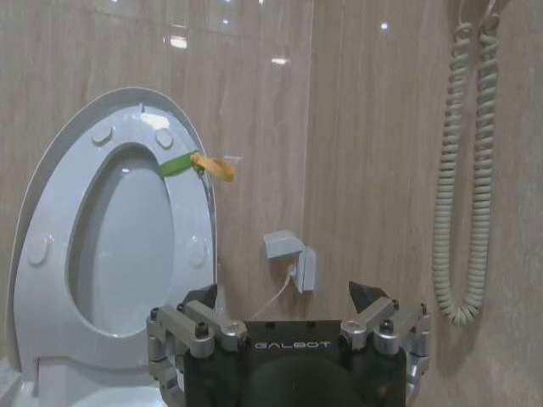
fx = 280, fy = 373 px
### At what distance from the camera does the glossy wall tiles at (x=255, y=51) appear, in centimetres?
Its depth is about 92.6 cm.

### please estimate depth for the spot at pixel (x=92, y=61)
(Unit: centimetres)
82.5 cm from the camera.

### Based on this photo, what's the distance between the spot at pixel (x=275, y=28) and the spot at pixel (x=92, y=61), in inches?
23.0 in or so.

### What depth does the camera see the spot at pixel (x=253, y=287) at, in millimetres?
Roughly 948 mm from the viewpoint.

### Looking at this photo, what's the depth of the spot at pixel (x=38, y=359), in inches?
The camera is 20.4 in from the spot at pixel (x=38, y=359).

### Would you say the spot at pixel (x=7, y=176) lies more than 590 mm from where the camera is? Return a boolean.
True

